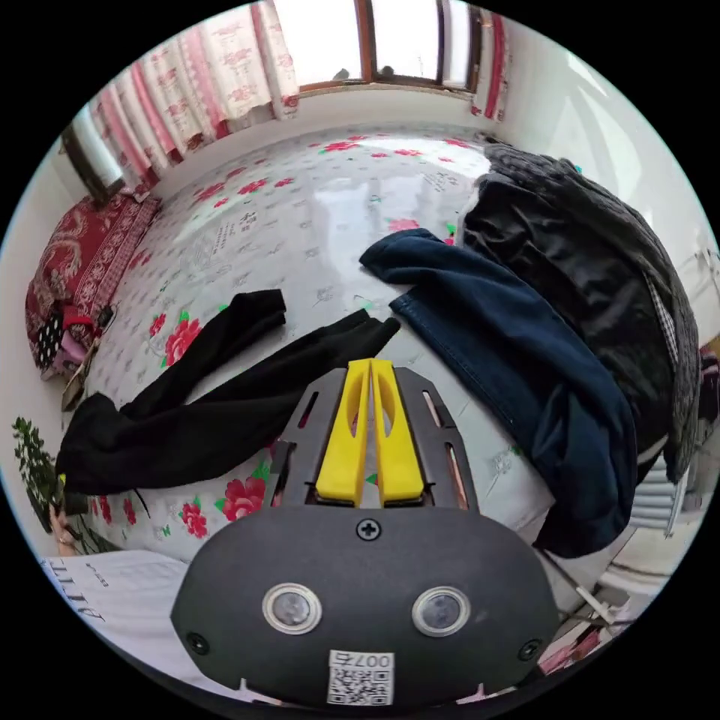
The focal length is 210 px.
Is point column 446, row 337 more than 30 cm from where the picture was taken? yes
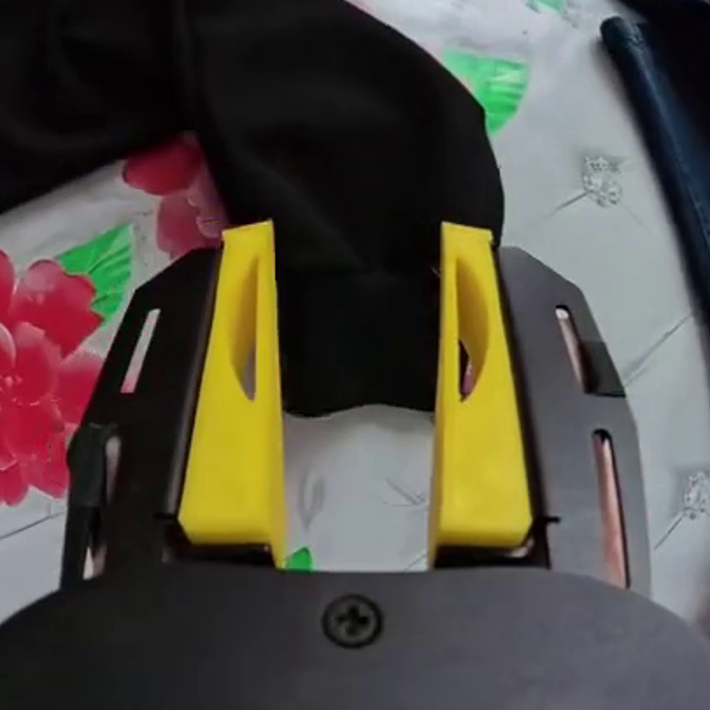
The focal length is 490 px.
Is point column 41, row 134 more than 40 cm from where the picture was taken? no
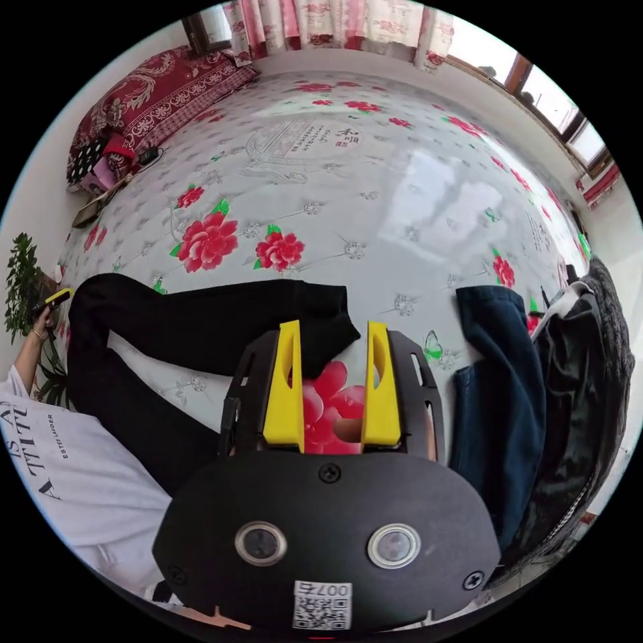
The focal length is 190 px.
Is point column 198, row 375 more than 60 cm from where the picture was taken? no
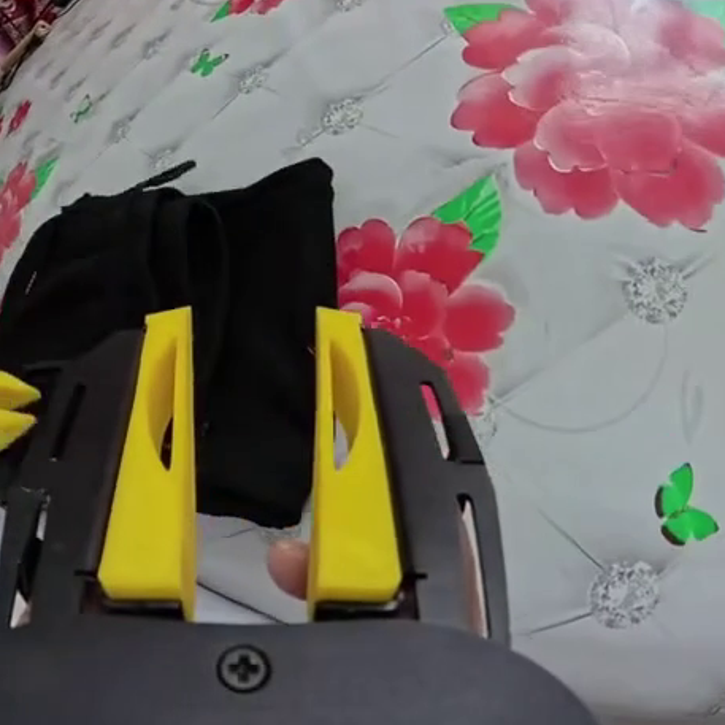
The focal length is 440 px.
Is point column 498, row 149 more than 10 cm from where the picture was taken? yes
